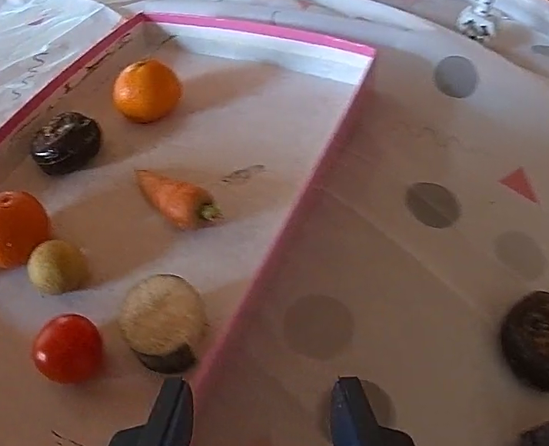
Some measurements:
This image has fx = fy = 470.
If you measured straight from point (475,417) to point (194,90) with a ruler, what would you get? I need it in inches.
10.0

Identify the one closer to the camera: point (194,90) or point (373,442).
point (373,442)

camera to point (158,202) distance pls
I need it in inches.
9.0

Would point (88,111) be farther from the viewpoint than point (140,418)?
Yes

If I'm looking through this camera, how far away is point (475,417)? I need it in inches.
6.8

